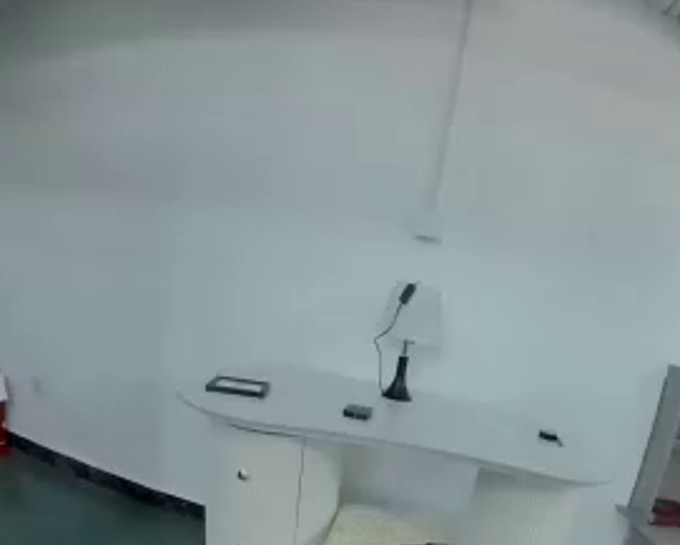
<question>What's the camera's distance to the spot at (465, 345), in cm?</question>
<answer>~127.7 cm</answer>
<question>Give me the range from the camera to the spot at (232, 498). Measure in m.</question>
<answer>~0.862 m</answer>
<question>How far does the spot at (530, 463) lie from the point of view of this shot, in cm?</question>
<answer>~69.3 cm</answer>
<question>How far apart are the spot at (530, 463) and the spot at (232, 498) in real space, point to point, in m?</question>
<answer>~0.746 m</answer>
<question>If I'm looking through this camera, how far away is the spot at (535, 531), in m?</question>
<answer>~0.692 m</answer>
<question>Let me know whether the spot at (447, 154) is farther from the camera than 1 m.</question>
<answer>yes</answer>
